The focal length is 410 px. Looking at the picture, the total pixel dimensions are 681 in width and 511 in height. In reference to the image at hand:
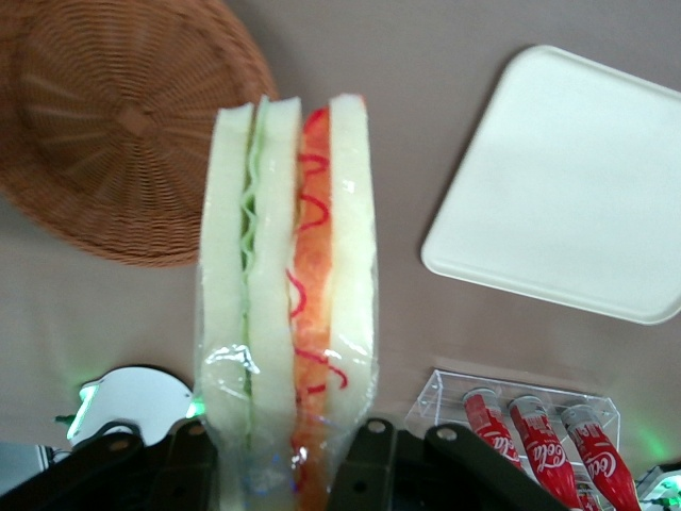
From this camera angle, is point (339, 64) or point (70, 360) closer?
point (339, 64)

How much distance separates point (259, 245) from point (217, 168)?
2.8 cm

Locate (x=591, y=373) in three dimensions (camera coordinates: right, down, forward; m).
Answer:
(0.385, 0.175, 0.638)

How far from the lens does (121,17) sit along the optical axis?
0.353 meters

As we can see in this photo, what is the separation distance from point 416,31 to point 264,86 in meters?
0.150

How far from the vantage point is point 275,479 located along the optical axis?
0.335ft

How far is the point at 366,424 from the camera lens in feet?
0.387

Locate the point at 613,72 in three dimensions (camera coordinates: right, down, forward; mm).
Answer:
(259, -180, 393)

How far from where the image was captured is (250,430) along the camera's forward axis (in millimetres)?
102

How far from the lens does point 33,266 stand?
0.510 m

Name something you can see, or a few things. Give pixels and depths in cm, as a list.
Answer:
- cream tray (575, 181): 45.7 cm
- empty reddish-brown woven basket (108, 128): 40.4 cm
- wrapped sandwich (288, 267): 10.5 cm

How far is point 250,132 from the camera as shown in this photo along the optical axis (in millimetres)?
123

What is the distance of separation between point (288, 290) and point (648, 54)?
0.461 metres

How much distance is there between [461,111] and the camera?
0.415 m

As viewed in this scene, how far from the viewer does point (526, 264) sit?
1.701ft

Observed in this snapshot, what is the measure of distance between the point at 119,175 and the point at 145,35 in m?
0.144

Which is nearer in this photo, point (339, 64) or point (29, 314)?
point (339, 64)

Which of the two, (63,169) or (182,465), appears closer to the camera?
(182,465)
